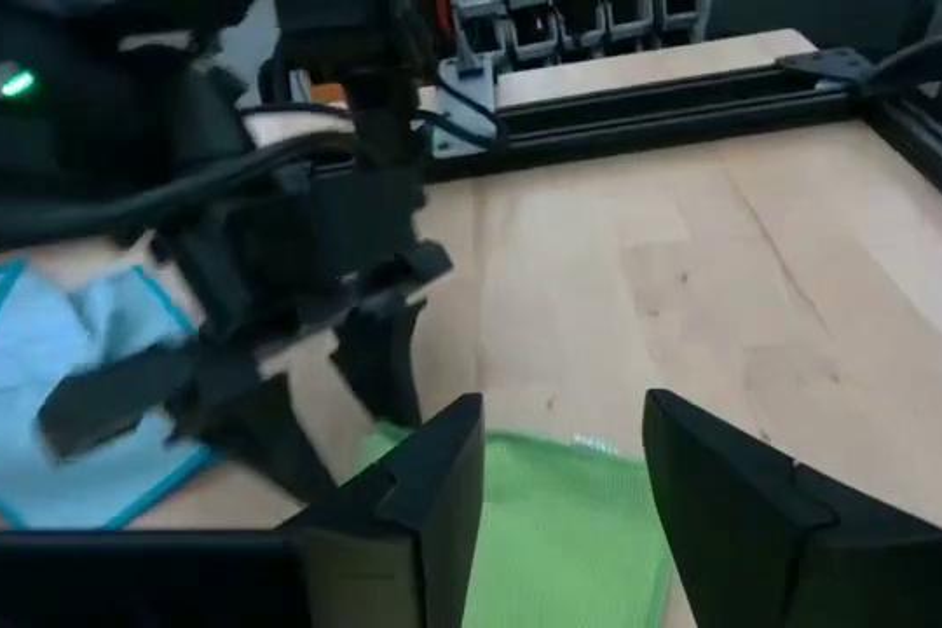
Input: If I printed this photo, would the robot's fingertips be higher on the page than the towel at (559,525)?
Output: yes
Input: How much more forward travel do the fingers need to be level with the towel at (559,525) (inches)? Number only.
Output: 3.9
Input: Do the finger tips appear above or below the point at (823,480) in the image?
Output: above
